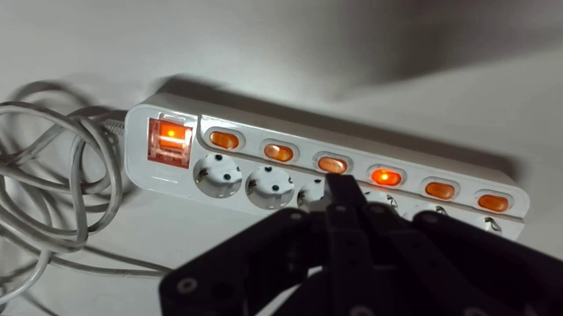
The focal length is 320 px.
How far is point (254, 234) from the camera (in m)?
0.11
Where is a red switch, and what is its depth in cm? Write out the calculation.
Location: (169, 141)
Edge pixels: (148, 140), (190, 145)
Size in pixels = √((190 − 148)² + (145 − 140)²) = 42 px
Physical size ≈ 3.2 cm
Depth = focal length × physical size ÷ size in pixels = 320 × 3.2 ÷ 42 = 24.4 cm
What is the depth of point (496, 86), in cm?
24.6
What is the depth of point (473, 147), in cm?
26.6
